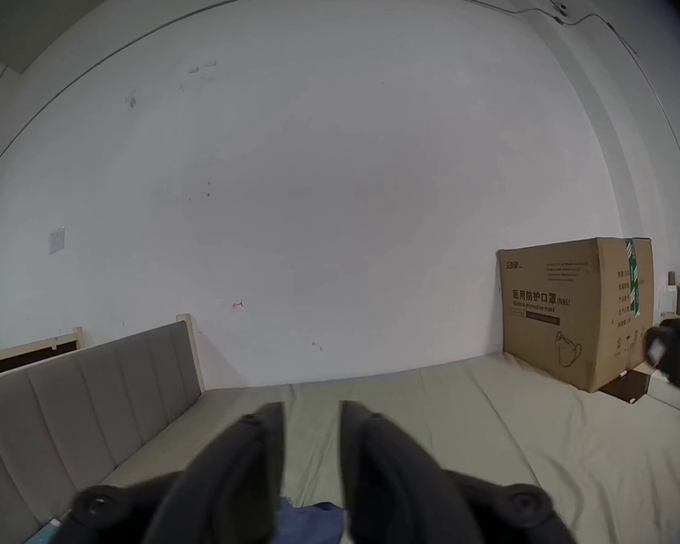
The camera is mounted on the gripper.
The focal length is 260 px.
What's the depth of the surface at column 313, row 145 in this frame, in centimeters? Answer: about 114.1 cm
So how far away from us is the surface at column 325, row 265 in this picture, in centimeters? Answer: about 111.9 cm
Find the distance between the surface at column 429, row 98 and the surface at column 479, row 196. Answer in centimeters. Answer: about 59.2 cm
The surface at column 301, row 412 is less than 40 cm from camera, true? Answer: no
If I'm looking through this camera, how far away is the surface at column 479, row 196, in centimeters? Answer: about 115.8 cm
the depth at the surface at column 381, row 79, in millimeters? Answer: about 1175 mm
